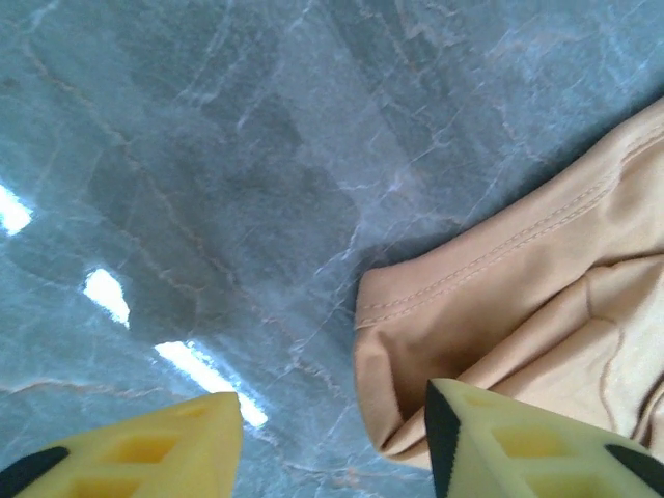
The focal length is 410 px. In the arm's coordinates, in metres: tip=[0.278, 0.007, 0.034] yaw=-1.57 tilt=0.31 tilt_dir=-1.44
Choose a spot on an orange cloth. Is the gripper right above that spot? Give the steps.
Orange cloth: at (537, 308)
Where the gripper would land: (305, 339)
Offset right in the image ≈ 0.071 m
Offset up in the image ≈ 0.002 m
Image right, in the arm's axes = (cos(yaw), sin(yaw)) = (cos(-1.57), sin(-1.57)) = (0.001, -1.000)
Image up, in the arm's axes = (-sin(yaw), cos(yaw)) = (1.000, 0.001)
Move = offset right × image right + offset up × image up = 0.071 × (0.001, -1.000) + 0.002 × (1.000, 0.001) = (0.002, -0.071) m
Goal = tip + move = (0.278, 0.007) + (0.002, -0.071) = (0.280, -0.064) m
Distance to move = √(0.002² + (-0.071)²) = 0.071 m
Lined up (within 0.02 m)? 0.071 ≥ 0.02, so no
